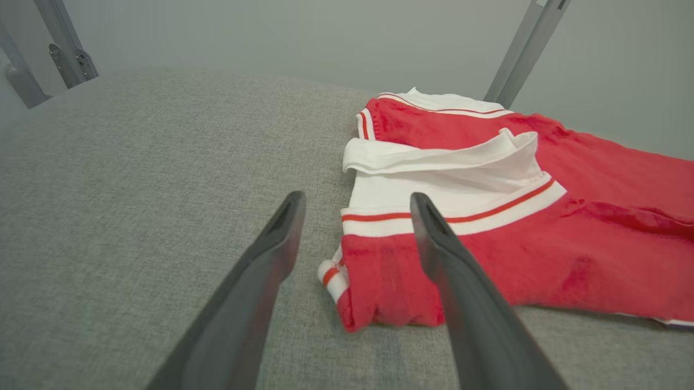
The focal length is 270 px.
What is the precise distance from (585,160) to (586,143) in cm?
4.4

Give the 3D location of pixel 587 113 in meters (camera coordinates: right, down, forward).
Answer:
(0.566, -0.170, 0.614)

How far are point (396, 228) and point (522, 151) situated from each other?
96 mm

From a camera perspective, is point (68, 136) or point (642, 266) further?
point (68, 136)

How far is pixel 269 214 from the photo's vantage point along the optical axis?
15.7cm

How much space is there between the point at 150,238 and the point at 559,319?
0.717 feet

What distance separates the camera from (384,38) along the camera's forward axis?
21.38 inches

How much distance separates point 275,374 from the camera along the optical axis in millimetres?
104

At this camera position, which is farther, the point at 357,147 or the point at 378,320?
the point at 357,147

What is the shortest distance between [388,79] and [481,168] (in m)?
0.490

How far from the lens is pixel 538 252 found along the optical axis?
0.139 m

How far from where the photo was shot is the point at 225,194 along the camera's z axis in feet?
0.540

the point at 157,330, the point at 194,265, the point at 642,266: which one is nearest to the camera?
the point at 157,330

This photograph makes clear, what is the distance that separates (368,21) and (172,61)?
0.463m

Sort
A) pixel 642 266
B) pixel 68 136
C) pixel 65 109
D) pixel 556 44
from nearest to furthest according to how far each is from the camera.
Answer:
pixel 642 266 < pixel 68 136 < pixel 65 109 < pixel 556 44

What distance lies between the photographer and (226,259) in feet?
0.440

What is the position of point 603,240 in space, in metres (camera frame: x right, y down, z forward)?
(0.165, 0.036, 0.166)

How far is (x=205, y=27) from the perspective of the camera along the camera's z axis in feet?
1.813

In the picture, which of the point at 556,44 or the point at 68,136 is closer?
the point at 68,136

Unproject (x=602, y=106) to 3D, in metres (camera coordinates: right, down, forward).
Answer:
(0.590, -0.183, 0.597)

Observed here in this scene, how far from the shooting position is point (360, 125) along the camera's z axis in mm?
216

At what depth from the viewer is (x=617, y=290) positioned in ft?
0.410

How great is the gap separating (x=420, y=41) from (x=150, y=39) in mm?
595
